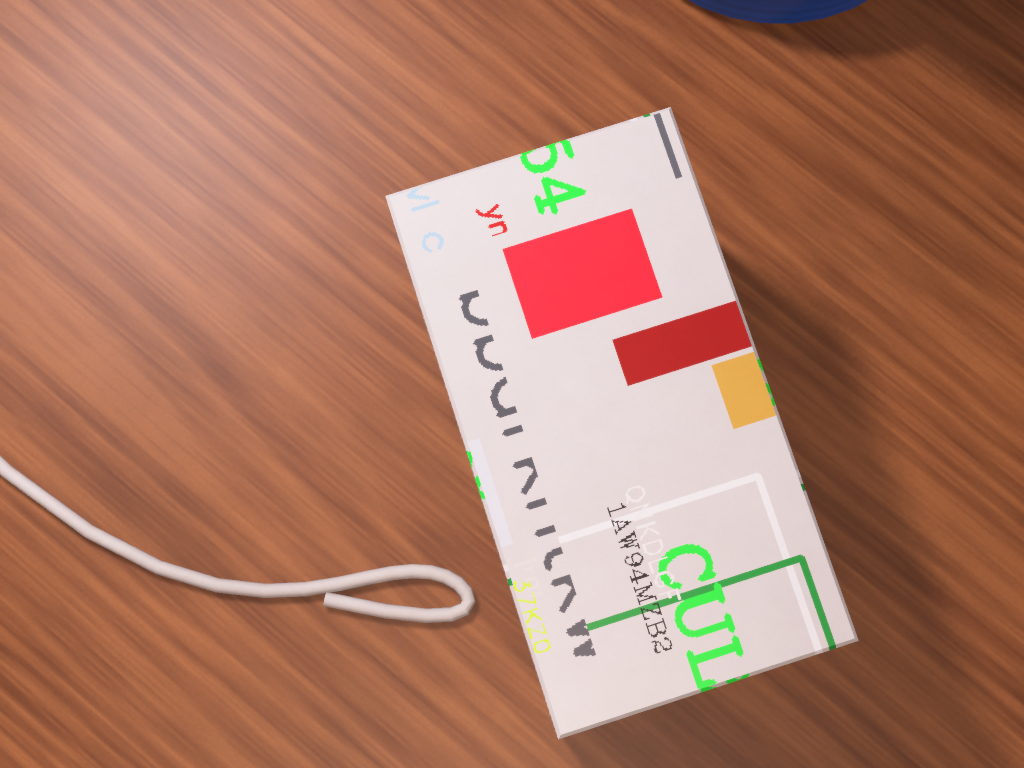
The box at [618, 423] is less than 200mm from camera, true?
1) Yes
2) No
2) No
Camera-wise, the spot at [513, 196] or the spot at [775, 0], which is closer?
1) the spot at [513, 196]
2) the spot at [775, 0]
1) the spot at [513, 196]
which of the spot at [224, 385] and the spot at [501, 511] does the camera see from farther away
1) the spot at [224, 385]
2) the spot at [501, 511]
1) the spot at [224, 385]
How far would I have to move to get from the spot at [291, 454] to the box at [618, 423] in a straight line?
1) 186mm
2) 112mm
2) 112mm
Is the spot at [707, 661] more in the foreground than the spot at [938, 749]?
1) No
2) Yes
2) Yes
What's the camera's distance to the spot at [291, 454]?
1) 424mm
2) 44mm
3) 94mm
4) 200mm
1) 424mm
